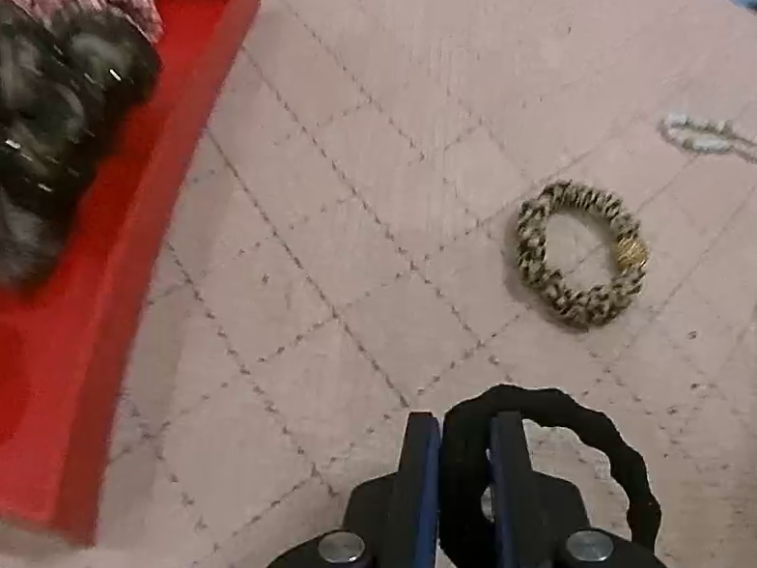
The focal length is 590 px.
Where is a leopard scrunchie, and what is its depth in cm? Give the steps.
Position in the image: (592, 306)
Opposite edges: (531, 200), (632, 301)
Size in pixels = sqrt((632 - 531)**2 + (301 - 200)**2) = 143 px
Actual size ~ 5.3 cm
Depth = focal length * actual size / size in pixels = 590 * 5.3 / 143 = 21.9 cm
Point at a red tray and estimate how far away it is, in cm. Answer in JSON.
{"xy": [17, 381], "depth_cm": 12.7}
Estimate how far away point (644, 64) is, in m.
0.323
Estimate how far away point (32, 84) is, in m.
0.122
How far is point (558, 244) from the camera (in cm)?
22.3
